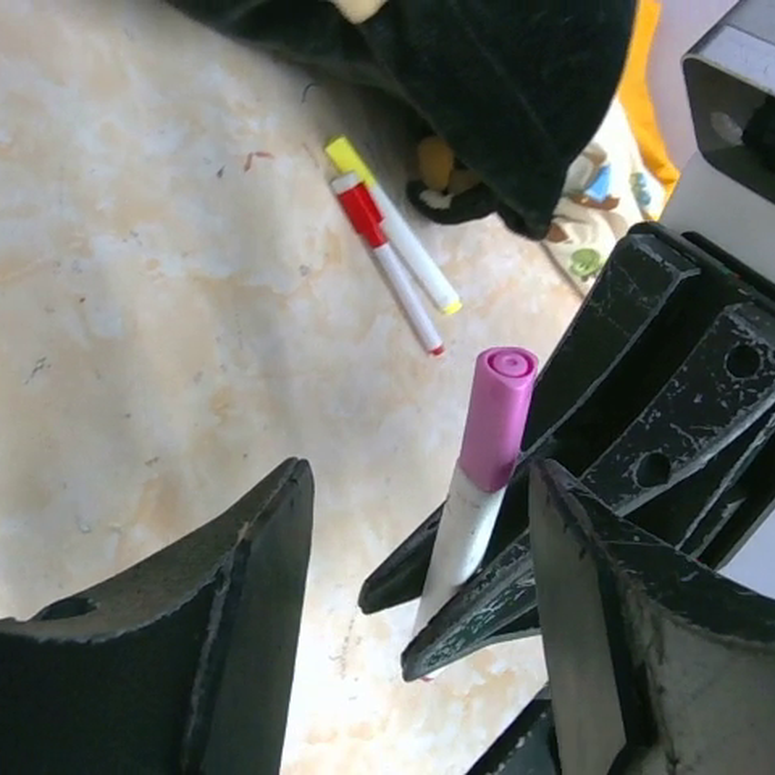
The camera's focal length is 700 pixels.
Operator: Work out which of the yellow cap @ x=339, y=149 and the pink cap @ x=506, y=364 is closer to the camera.
(A) the pink cap
(B) the yellow cap
Robot: A
Operator: What's the distance between the pink cap @ x=506, y=364 and the yellow cap @ x=339, y=149?
(A) 0.256 metres
(B) 0.403 metres
Robot: A
Operator: Can I get the width of the pink cap @ x=506, y=364?
Robot: 0.011 metres
